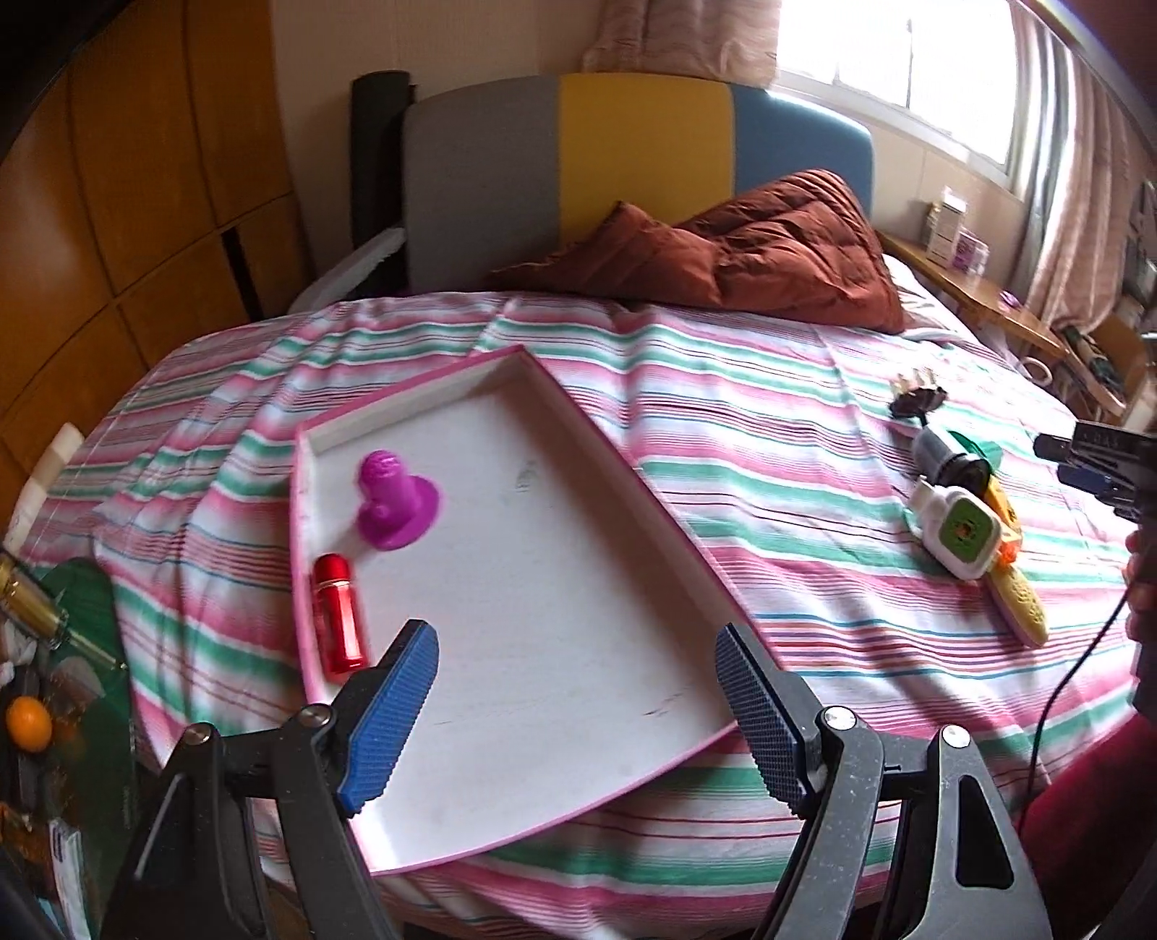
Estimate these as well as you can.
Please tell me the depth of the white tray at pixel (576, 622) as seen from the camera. 20.9 centimeters
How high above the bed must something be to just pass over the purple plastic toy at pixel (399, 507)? 4.6 centimeters
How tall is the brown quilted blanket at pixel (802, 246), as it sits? 14.4 centimeters
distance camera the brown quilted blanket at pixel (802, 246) 43.2 centimeters
